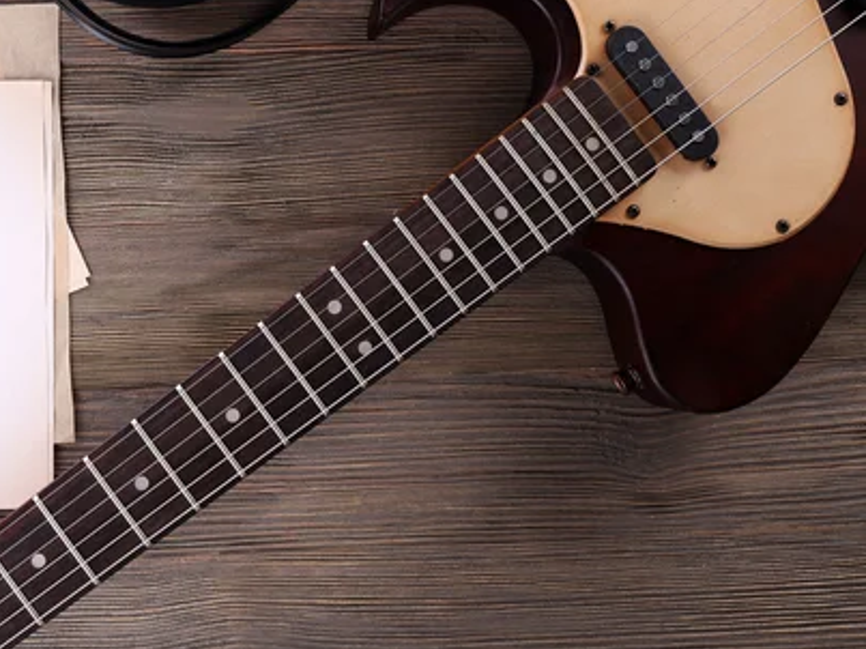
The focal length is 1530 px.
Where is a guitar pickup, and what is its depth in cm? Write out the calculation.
Position in the image: (662, 93)
Endpoints: (615, 31), (710, 155)
Span in the image = sqrt((710 - 615)^2 + (155 - 31)^2) = 156 px
Actual span ≈ 7.1 cm
Depth = focal length * actual span / span in the image = 1530 * 7.1 / 156 = 69.6 cm
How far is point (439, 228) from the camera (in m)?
0.691
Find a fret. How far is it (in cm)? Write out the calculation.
Position in the image: (299, 379)
Endpoints: (263, 323), (323, 417)
Span in the image = sqrt((323 - 263)^2 + (417 - 323)^2) = 112 px
Actual span ≈ 5.0 cm
Depth = focal length * actual span / span in the image = 1530 * 5.0 / 112 = 68.3 cm
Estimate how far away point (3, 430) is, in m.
0.756
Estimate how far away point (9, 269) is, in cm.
75.9
